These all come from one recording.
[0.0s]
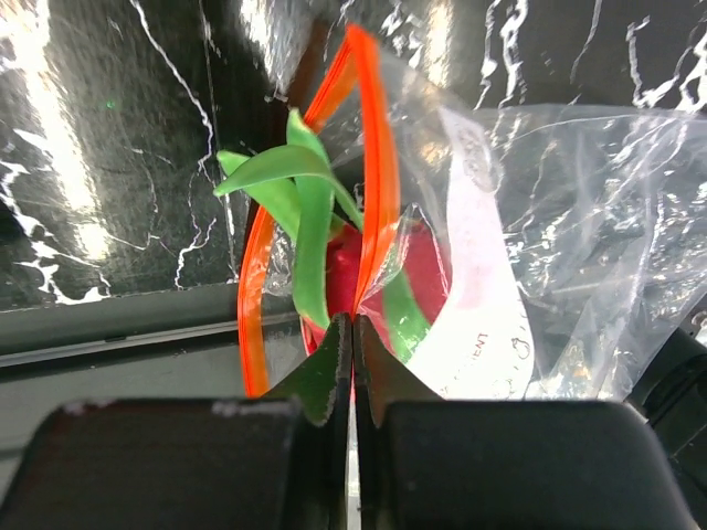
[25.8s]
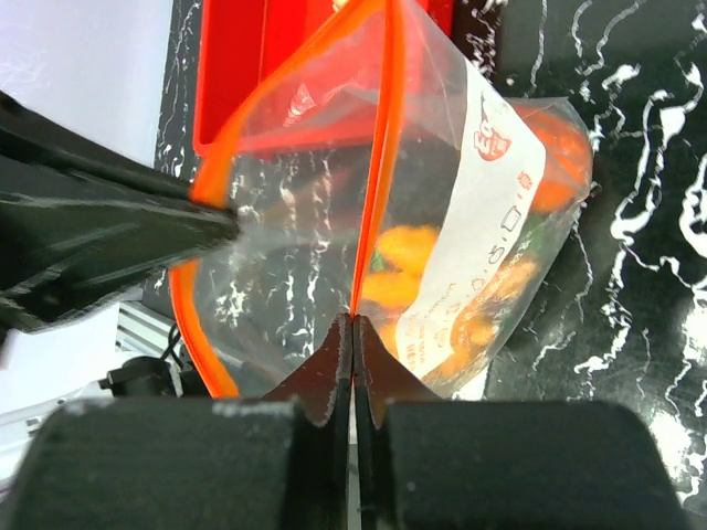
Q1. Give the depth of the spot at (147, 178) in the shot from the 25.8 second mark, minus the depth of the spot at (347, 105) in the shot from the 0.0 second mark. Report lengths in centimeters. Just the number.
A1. -3.9

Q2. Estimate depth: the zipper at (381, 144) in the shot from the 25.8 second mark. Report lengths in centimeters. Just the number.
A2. 12.7

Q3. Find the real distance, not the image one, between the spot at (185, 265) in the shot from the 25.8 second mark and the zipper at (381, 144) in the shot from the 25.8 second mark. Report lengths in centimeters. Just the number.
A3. 9.6

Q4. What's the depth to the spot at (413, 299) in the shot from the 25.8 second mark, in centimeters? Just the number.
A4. 17.4

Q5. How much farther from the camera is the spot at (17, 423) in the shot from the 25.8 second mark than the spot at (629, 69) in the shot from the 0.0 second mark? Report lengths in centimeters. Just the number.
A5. 15.4

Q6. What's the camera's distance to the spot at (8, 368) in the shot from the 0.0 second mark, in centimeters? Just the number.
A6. 21.6

